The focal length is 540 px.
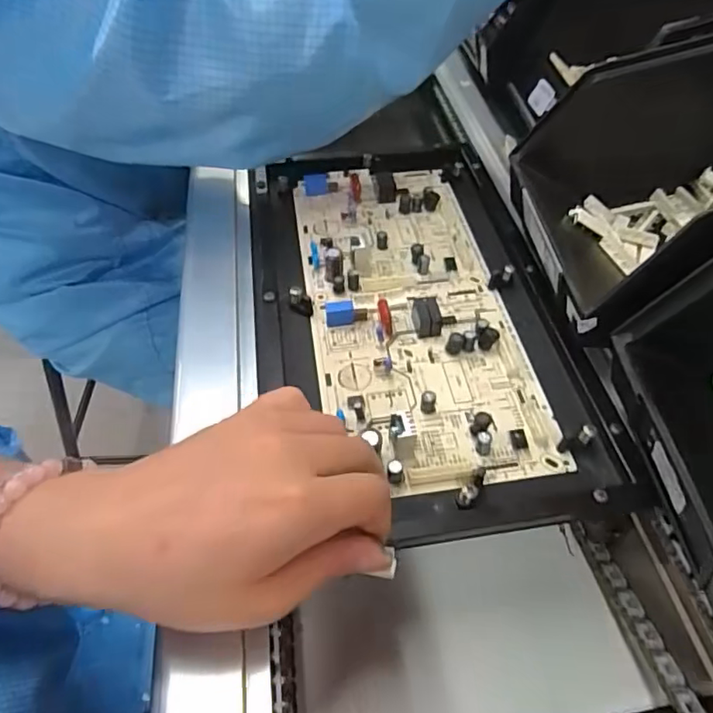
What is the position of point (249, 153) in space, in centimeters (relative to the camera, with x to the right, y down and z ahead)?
(-7.9, -15.2, 40.6)

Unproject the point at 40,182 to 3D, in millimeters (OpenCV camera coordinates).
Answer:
(-313, -172, 543)

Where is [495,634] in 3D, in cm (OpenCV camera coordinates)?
(8.7, 17.3, 33.7)

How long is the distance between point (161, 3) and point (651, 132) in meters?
0.325

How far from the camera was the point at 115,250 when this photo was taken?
62.1 centimetres

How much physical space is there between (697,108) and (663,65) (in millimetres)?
58

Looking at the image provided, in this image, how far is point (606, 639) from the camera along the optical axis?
1.109 feet

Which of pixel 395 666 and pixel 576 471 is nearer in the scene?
pixel 576 471

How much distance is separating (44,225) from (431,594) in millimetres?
511

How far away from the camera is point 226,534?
0.189m

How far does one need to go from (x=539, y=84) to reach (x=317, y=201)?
207 millimetres

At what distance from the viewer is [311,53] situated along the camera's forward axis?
1.098 feet

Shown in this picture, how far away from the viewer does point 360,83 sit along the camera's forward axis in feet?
1.183

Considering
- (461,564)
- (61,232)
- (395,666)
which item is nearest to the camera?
(395,666)

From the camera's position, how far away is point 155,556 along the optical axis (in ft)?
0.615

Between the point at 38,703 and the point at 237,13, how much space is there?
362 millimetres

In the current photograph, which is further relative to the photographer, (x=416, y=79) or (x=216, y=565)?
(x=416, y=79)

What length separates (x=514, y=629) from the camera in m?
0.340

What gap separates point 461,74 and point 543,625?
19.98 inches

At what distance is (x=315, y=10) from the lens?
32.7cm

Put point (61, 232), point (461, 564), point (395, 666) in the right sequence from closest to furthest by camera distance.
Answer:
1. point (395, 666)
2. point (461, 564)
3. point (61, 232)

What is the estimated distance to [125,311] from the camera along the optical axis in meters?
0.624

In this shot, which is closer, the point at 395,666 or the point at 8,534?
the point at 8,534
